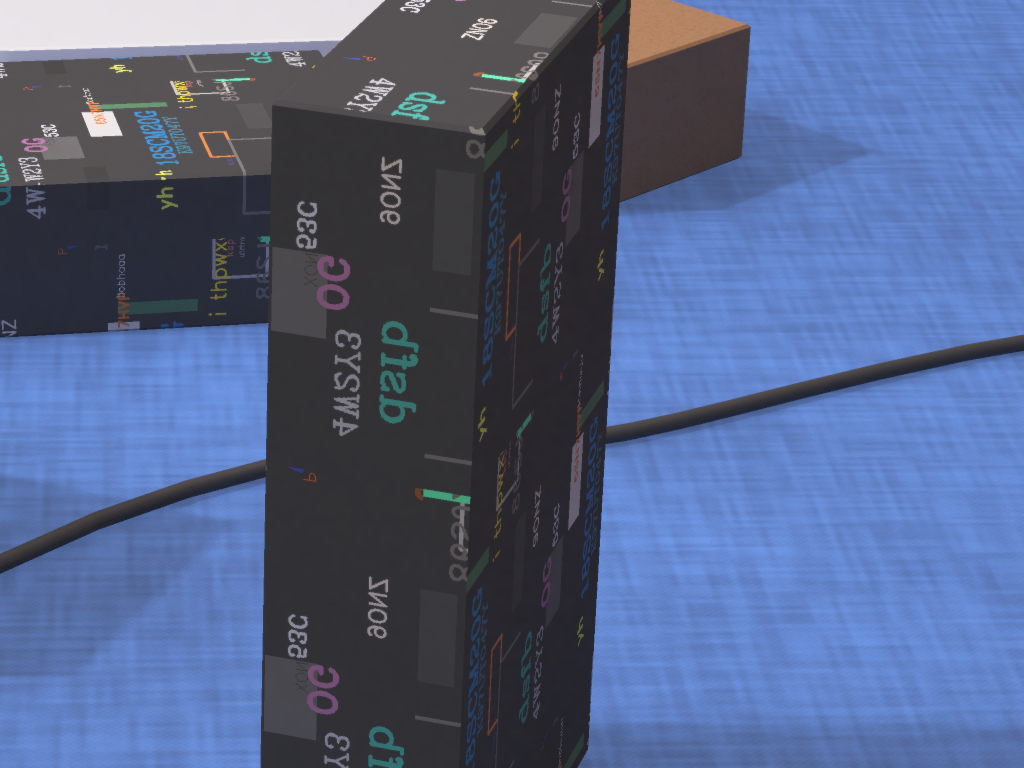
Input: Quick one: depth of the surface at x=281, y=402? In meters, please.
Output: 0.63 m.
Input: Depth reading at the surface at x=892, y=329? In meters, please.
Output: 0.95 m.
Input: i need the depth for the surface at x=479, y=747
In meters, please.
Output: 0.66 m.
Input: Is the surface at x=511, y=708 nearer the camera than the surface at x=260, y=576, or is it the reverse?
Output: The surface at x=511, y=708.
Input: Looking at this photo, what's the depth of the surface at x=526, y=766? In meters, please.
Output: 0.70 m.
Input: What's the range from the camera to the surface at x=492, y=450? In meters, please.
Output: 0.64 m.
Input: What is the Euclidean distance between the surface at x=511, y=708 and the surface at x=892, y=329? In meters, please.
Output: 0.30 m.
